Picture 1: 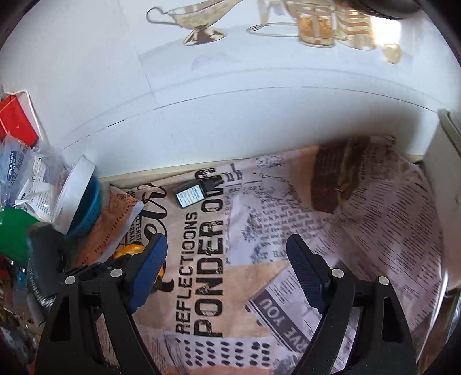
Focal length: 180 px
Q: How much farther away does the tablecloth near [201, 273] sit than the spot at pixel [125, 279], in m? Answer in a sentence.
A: Along the viewing axis, the tablecloth near [201, 273] lies beyond the spot at pixel [125, 279] by 0.155 meters.
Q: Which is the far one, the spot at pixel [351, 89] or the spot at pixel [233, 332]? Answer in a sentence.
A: Measured from the camera, the farther of the spot at pixel [351, 89] and the spot at pixel [233, 332] is the spot at pixel [351, 89].
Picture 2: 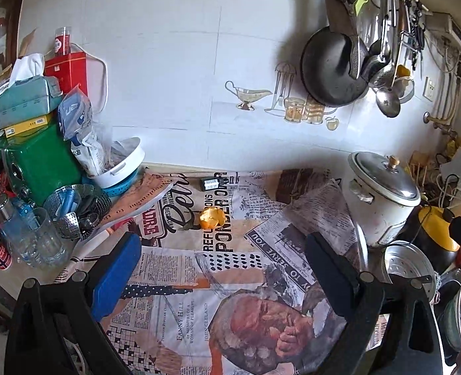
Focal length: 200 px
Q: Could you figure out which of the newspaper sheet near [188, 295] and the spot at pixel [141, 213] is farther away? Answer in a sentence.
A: Ranking the newspaper sheet near [188, 295] and the spot at pixel [141, 213] by depth, the farther comes out as the spot at pixel [141, 213].
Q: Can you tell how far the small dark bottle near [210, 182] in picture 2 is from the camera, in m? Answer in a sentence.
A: The distance from the camera to the small dark bottle near [210, 182] in picture 2 is 0.593 meters.
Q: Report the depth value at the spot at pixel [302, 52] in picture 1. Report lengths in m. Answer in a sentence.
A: The z-distance from the camera to the spot at pixel [302, 52] in picture 1 is 0.170 meters.
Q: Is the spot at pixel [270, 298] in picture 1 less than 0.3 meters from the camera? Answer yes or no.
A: yes
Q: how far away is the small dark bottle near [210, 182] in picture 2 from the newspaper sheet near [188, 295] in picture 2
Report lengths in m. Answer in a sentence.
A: The distance from the newspaper sheet near [188, 295] in picture 2 to the small dark bottle near [210, 182] in picture 2 is 0.331 meters.
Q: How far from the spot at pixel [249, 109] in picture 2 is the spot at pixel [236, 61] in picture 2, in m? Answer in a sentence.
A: The spot at pixel [249, 109] in picture 2 lies at a distance from the spot at pixel [236, 61] in picture 2 of about 0.139 meters.
